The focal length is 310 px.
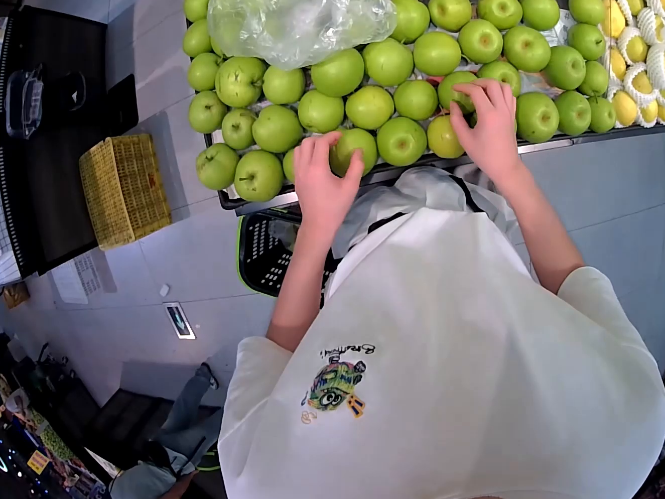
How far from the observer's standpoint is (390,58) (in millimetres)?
380

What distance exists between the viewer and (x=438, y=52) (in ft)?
1.212

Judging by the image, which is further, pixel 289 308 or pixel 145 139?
pixel 145 139

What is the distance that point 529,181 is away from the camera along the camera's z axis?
351 mm

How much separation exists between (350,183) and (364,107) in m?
0.131

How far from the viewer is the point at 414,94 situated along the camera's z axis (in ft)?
1.366

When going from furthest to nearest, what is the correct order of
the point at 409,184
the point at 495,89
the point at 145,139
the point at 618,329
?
1. the point at 145,139
2. the point at 409,184
3. the point at 495,89
4. the point at 618,329

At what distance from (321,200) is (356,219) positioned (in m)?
0.147

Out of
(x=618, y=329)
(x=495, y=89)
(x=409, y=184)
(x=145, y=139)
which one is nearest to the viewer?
(x=618, y=329)

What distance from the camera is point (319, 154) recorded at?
40.0 centimetres

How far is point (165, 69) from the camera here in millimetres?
1397

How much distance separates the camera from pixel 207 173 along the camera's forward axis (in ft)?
1.596

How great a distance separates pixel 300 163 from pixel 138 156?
1.532 metres

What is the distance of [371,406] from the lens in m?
0.222

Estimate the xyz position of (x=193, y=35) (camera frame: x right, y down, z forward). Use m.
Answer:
(-0.278, -0.384, 0.429)

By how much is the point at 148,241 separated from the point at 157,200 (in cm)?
42.0

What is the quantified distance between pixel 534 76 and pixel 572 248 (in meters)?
0.331

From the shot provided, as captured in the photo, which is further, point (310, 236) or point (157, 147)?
point (157, 147)

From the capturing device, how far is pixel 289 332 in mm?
441

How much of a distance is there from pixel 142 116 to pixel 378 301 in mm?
1868

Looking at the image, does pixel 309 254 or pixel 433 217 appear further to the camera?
pixel 309 254

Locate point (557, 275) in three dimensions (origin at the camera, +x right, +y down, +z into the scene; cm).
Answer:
(31.4, 4.4, 35.0)

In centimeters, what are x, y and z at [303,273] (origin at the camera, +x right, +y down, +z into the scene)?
(-4.2, 3.4, 43.7)
